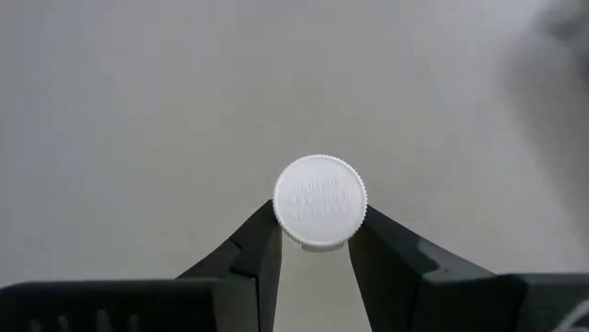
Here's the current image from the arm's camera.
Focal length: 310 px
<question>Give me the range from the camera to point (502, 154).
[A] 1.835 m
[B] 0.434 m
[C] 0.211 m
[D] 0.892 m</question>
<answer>[C] 0.211 m</answer>
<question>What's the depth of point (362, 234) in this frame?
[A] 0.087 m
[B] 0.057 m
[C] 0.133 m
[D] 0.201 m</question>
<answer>[A] 0.087 m</answer>
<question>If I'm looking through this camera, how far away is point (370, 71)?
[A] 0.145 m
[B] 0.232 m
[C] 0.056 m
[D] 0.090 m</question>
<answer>[B] 0.232 m</answer>
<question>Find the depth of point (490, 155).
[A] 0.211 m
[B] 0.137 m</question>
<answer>[A] 0.211 m</answer>
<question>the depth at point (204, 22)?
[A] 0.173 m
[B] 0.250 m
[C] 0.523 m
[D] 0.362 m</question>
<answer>[B] 0.250 m</answer>
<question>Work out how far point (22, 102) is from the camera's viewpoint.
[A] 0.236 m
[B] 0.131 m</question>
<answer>[A] 0.236 m</answer>
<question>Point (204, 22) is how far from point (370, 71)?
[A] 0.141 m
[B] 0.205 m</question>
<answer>[A] 0.141 m</answer>
